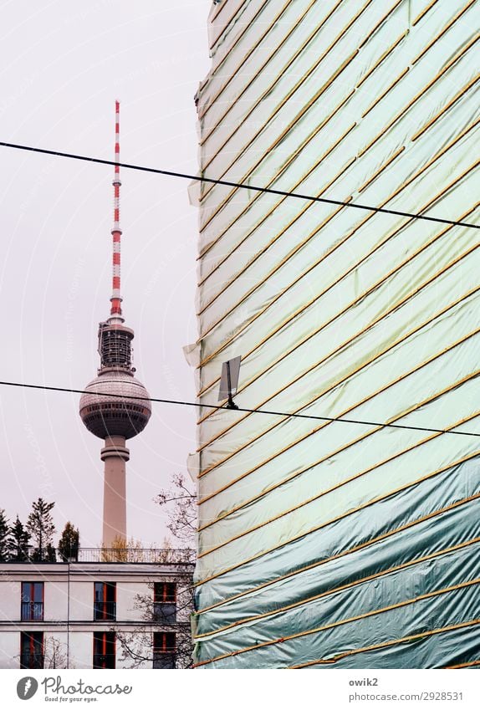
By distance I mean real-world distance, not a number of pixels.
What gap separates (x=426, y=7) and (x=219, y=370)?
8989mm

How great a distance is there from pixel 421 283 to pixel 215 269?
862 cm

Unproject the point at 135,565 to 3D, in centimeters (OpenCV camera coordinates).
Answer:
(-519, 1042, 5488)

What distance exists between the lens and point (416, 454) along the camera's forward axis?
47.4 feet

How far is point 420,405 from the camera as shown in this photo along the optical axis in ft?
47.5

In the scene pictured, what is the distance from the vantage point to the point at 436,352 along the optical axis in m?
14.2

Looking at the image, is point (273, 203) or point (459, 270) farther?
point (273, 203)

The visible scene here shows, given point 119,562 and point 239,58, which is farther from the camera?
point 119,562

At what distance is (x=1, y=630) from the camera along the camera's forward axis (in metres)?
54.0

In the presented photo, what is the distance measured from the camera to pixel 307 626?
16875mm

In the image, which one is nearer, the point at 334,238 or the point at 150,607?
the point at 334,238

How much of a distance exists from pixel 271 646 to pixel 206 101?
1223 centimetres

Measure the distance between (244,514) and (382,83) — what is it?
802 centimetres

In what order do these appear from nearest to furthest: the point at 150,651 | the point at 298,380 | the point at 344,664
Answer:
1. the point at 344,664
2. the point at 298,380
3. the point at 150,651

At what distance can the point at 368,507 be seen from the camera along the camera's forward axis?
15.4 m

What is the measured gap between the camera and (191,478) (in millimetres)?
22609

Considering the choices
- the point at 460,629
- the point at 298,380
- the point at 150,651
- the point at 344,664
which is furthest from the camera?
the point at 150,651

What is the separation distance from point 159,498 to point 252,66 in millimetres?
18003

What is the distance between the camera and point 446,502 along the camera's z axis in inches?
533

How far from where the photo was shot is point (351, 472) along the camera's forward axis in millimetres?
16125

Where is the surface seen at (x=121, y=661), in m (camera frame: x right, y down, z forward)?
(-5.41, 14.04, 50.78)

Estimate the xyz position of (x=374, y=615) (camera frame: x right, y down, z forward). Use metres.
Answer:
(1.80, 3.51, 14.92)

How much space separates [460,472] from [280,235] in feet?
24.4
